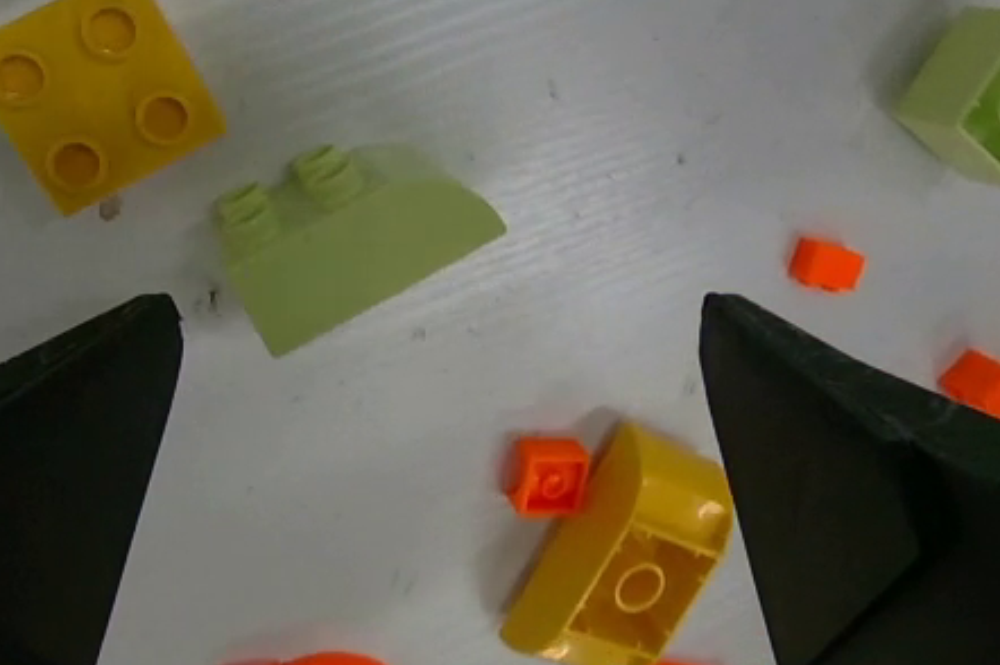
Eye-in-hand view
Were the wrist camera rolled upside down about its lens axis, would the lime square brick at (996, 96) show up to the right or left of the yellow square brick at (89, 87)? left
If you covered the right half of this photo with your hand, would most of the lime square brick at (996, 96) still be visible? no
